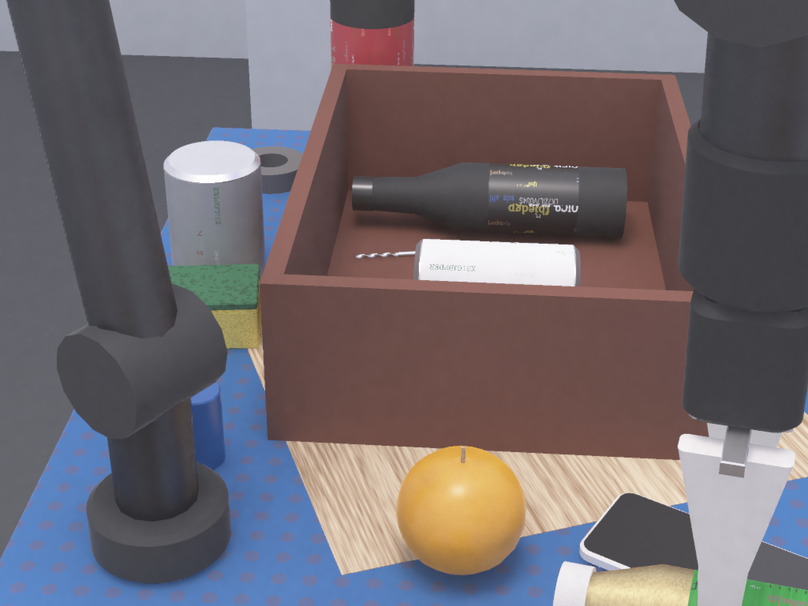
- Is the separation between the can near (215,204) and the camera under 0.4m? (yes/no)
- No.
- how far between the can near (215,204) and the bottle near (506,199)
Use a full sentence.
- Taking depth into account, the can near (215,204) and the bottle near (506,199) are 0.253m apart.
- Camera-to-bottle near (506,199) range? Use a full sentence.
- From the viewpoint of this photo, the bottle near (506,199) is 1.100m away.
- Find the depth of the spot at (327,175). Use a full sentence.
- The estimated depth of the spot at (327,175) from the camera is 1.041m.
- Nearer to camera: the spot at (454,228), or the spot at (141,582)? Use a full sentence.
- In the comparison between the spot at (454,228) and the spot at (141,582), the closer to the camera is the spot at (141,582).
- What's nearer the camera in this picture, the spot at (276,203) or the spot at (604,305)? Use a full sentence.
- When the spot at (276,203) and the spot at (604,305) are compared by distance to the camera, the closer is the spot at (604,305).
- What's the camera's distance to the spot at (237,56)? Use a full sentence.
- The range from the camera to the spot at (237,56) is 4.299m.
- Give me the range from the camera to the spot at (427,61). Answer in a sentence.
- The camera's distance to the spot at (427,61) comes out to 4.265m.
